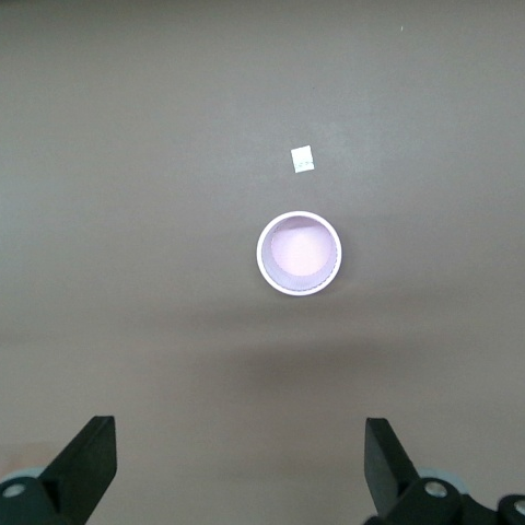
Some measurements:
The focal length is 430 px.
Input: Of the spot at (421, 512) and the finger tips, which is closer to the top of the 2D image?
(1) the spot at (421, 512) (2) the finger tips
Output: (2) the finger tips
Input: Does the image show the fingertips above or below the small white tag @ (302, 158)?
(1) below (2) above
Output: (1) below
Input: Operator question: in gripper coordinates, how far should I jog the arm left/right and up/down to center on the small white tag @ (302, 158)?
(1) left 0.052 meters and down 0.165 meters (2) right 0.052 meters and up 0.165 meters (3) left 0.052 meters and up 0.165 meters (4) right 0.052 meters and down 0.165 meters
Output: (2) right 0.052 meters and up 0.165 meters
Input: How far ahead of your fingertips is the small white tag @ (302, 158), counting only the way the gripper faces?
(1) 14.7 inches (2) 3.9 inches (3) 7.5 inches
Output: (1) 14.7 inches
